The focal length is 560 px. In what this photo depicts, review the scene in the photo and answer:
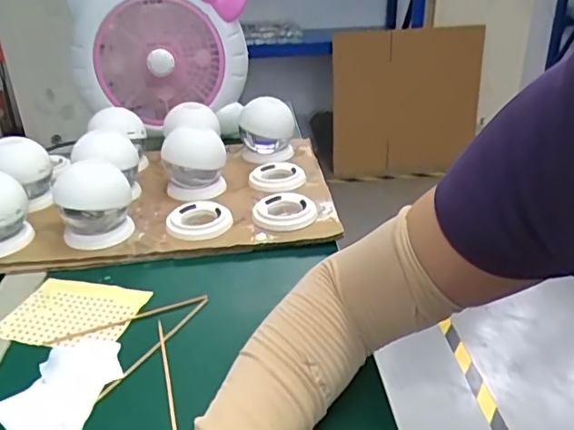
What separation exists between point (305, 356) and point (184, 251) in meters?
0.268

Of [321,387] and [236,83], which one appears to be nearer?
[321,387]

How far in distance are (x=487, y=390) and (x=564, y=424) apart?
0.804 feet

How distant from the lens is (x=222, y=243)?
1.958ft

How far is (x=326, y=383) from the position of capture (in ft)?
1.179

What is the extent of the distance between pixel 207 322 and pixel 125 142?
0.311 m

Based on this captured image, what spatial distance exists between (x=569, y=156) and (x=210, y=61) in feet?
2.684

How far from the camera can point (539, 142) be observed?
25.5cm

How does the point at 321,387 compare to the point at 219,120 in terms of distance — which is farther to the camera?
the point at 219,120

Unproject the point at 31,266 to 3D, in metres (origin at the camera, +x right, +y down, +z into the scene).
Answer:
(-0.262, 0.053, 0.569)

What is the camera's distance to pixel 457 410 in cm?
145.8

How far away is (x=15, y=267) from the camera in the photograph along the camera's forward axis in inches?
22.43

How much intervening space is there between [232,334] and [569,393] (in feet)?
4.403

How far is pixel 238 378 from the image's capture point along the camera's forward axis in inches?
13.65

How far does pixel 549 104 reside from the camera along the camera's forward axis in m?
0.255

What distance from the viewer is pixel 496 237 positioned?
30.2 cm

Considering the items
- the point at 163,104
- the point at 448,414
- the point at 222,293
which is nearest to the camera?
the point at 222,293

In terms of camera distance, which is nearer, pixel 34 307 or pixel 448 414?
pixel 34 307

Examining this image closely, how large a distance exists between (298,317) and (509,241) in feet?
0.488

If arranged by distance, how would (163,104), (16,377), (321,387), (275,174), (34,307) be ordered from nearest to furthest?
(321,387)
(16,377)
(34,307)
(275,174)
(163,104)

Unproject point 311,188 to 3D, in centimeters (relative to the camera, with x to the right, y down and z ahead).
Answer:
(3.1, -3.4, 71.3)

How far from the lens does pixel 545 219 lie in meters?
0.263

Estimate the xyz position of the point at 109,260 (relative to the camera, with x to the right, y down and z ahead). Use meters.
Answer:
(-0.187, 0.048, 0.585)
